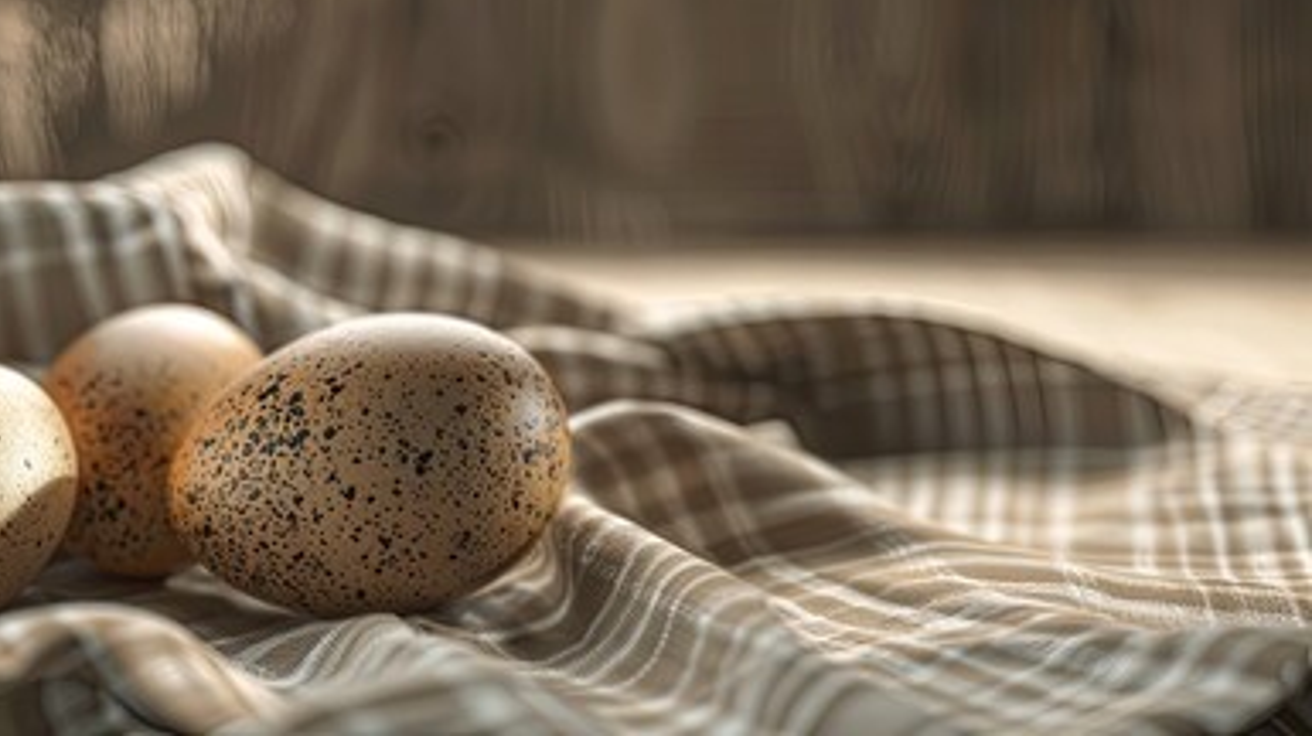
From the image, the width of the speckled egg near 373,468 is estimated at three centimetres.
The vector from the speckled egg near 373,468 to the cluster of eggs near 83,458 has a length of five centimetres.
